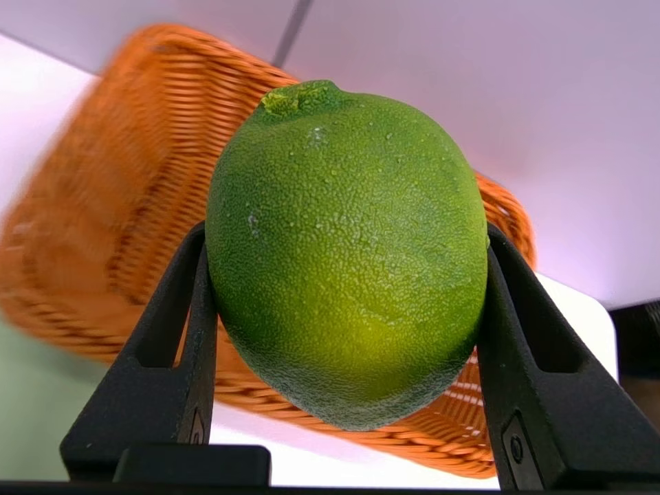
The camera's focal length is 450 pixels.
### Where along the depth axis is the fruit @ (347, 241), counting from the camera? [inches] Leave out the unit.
3.3

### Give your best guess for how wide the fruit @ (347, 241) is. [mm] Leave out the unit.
63

